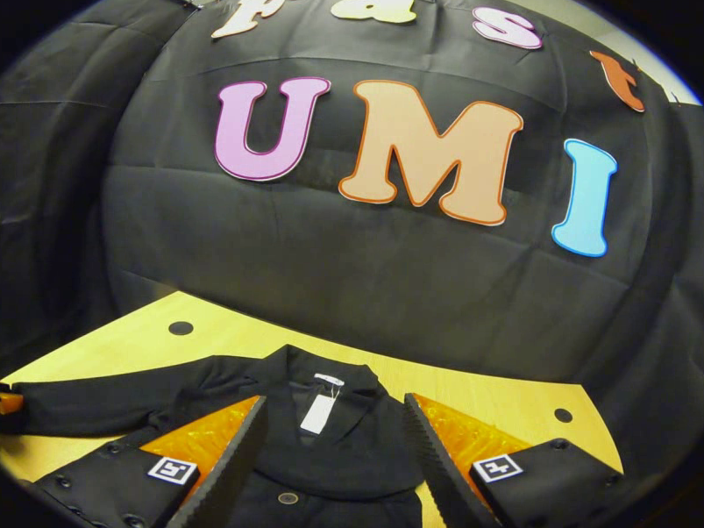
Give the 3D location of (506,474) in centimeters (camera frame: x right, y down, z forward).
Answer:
(4.8, 6.7, 5.4)

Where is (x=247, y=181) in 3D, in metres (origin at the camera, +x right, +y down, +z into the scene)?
(-0.237, -0.224, 0.624)

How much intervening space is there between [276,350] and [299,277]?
22.2cm

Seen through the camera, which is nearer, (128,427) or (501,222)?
(128,427)

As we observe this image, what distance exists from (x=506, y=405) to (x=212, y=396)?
542 millimetres

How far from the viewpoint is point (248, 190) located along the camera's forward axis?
2.064 feet

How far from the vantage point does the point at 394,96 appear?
51.7cm

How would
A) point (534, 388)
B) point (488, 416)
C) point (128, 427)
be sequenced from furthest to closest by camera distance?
point (534, 388), point (488, 416), point (128, 427)

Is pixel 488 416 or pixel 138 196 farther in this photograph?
pixel 138 196

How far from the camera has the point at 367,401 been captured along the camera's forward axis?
39.7cm

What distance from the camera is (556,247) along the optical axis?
0.537 m

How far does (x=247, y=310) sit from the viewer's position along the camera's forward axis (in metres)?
0.701

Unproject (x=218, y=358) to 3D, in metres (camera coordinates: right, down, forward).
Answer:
(-0.236, 0.184, 0.448)

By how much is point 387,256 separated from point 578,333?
1.809 feet

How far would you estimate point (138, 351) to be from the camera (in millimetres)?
405

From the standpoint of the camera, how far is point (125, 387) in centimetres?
29.7

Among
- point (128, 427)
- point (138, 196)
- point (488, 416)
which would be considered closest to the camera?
point (128, 427)

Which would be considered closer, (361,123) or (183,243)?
(361,123)

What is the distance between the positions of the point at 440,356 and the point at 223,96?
91.9 cm

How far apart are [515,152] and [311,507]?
0.762 m

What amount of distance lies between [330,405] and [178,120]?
2.856 feet

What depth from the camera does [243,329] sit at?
586 millimetres

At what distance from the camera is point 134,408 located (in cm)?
26.6
